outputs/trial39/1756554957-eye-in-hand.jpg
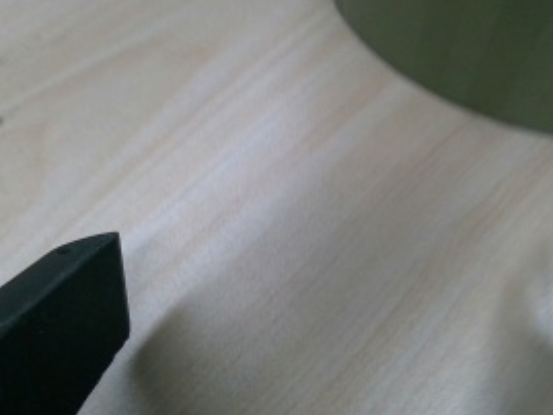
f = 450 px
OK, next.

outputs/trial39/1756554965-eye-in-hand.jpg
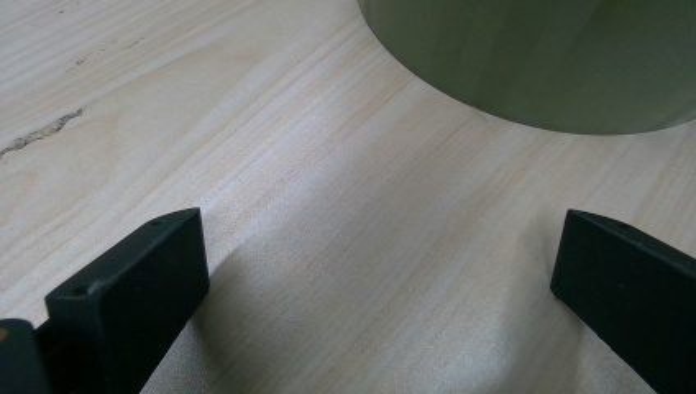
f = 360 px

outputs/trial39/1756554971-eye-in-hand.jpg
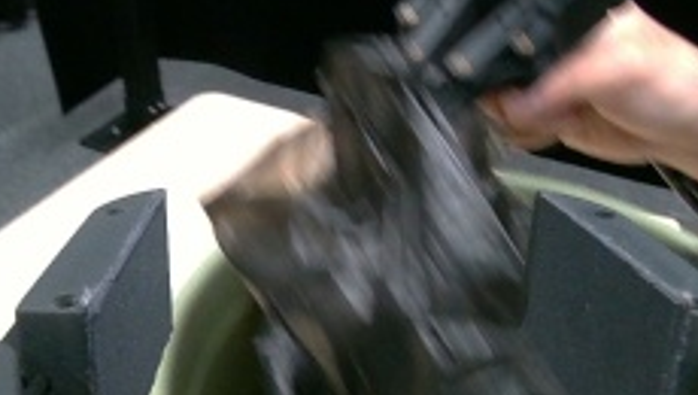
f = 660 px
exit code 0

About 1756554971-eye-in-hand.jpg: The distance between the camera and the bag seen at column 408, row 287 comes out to 20 cm.
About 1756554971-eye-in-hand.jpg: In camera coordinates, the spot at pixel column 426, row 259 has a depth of 20 cm.
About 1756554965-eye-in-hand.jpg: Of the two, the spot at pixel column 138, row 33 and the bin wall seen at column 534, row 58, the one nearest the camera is the bin wall seen at column 534, row 58.
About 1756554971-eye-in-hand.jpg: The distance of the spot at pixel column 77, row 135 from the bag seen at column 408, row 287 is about 186 cm.
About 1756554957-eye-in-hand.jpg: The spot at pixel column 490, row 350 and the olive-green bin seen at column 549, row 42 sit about 7 cm from each other.
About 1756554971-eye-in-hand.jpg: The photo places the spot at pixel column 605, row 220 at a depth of 9 cm.
